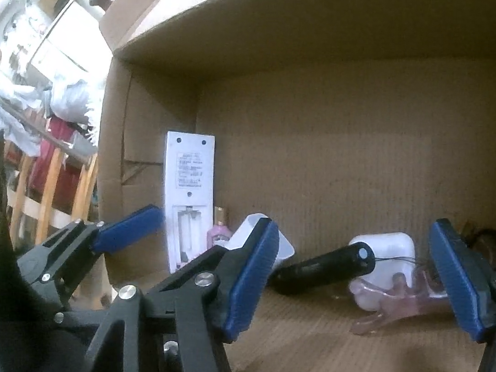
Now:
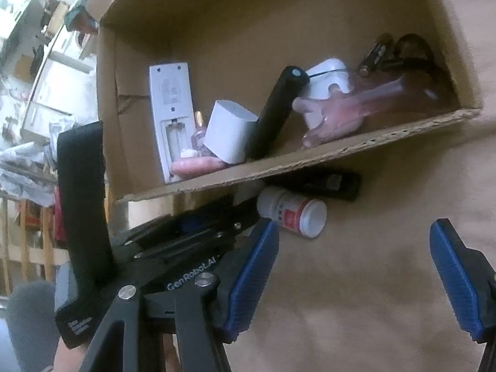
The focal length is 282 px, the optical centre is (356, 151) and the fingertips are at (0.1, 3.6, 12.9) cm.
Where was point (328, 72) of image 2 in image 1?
[397, 258]
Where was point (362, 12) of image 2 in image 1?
[451, 182]
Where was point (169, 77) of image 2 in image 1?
[191, 151]
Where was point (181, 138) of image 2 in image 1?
[194, 227]
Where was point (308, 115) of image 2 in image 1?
[362, 299]
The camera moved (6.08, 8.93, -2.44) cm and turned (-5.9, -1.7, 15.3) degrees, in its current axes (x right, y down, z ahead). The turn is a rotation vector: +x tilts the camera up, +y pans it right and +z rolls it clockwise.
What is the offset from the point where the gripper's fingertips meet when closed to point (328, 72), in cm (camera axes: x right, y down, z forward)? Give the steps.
Same point in image 1: (397, 258)
Lens distortion: small
Without the rotation = (397, 258) rotated by (5.9, 1.7, -15.3) degrees = (427, 212)
Disparity in y = 212 - 72 = 140 px
Pixels from centre = 212 - 151 = 61 px
Depth = (focal length * move down - pixels from centre * move ahead) / disparity = (282 * 8.93 - 61 * (-2.44)) / 140 = (2518.26 - (-148.84)) / 140 = 2667.1 / 140 = 19.1 cm
Right of the camera ~ -2.0 cm
Down from the camera ~ -5.5 cm
From the fingertips = (right, down, depth) - fingertips = (-2.0, -5.5, 19.1) - (0.1, 3.6, 12.9) = (-2.1, -9.1, 6.2) cm
Between the fingers? no
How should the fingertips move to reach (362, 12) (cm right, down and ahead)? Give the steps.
Same point in image 1: (451, 182)
Lens distortion: too large to triangulate
Depth ~ 19.3 cm
Right of the camera ~ 0.5 cm
Down from the camera ~ -10.5 cm
From the fingertips = (right, down, depth) - fingertips = (0.5, -10.5, 19.3) - (0.1, 3.6, 12.9) = (0.4, -14.1, 6.4) cm
Between the fingers? no
